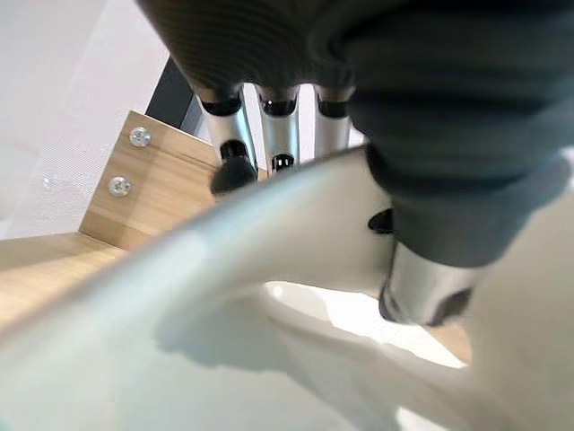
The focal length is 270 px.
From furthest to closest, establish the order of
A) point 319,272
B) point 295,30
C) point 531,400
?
point 531,400 > point 319,272 > point 295,30

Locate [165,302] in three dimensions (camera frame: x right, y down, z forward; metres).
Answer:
(-0.037, 0.023, 0.079)

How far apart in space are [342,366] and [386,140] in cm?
9.8

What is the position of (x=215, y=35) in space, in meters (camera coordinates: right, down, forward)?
(-0.017, -0.042, 0.061)

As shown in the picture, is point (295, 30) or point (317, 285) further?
point (317, 285)

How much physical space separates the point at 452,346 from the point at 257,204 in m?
0.121

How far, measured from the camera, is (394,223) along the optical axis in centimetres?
7.1

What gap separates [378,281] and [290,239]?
0.034 meters

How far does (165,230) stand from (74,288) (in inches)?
2.51

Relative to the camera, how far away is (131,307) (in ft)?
0.247

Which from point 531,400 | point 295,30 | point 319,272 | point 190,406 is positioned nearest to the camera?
point 295,30

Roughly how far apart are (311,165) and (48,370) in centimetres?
8.1

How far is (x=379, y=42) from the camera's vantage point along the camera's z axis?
1.69 inches

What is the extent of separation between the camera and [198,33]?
6.2 centimetres

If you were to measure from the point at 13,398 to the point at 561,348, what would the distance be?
0.539 feet

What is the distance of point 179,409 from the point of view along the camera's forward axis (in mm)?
70

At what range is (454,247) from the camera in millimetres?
61

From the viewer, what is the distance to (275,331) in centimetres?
11.0

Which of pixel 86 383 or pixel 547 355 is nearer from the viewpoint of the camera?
pixel 86 383

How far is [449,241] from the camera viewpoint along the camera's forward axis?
0.060 meters

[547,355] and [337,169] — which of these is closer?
[337,169]

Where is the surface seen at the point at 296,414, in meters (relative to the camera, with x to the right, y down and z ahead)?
(0.001, 0.064, 0.091)

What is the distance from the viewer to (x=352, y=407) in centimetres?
10.5
